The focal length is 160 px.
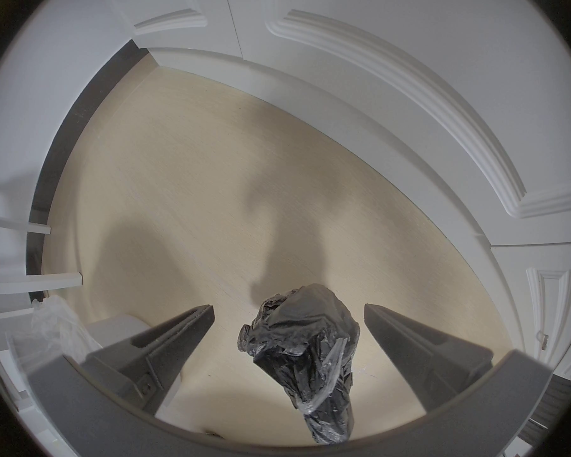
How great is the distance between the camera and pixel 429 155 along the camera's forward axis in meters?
0.12

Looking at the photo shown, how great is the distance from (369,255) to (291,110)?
0.799 feet

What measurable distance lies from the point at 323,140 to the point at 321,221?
4.90 inches

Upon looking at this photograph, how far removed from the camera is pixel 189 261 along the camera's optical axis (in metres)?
0.22

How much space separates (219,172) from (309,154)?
0.444 ft

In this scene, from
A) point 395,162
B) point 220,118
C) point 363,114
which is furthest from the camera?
point 220,118

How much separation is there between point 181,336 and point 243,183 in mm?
203

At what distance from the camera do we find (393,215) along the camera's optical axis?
0.709 ft

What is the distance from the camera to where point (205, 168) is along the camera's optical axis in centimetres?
22.8

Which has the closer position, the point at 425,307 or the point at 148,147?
the point at 425,307

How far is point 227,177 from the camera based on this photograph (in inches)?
8.88

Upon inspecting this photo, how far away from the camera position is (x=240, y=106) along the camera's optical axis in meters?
0.24

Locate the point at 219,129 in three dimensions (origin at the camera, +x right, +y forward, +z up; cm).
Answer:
(-10.9, 23.3, 16.2)

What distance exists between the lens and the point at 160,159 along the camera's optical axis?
0.23 metres

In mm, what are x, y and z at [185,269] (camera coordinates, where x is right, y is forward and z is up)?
(-147, 216, -60)

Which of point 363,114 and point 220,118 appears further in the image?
point 220,118

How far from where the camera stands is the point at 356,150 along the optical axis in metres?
0.21

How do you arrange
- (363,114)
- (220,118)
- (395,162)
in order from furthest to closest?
(220,118), (395,162), (363,114)

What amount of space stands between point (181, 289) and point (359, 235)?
0.27 m

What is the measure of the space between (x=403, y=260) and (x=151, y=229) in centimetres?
39.8

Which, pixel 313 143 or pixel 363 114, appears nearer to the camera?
pixel 363 114

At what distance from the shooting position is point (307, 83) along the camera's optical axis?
5.68 inches

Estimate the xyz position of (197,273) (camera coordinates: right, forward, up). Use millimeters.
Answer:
(-127, 215, -64)
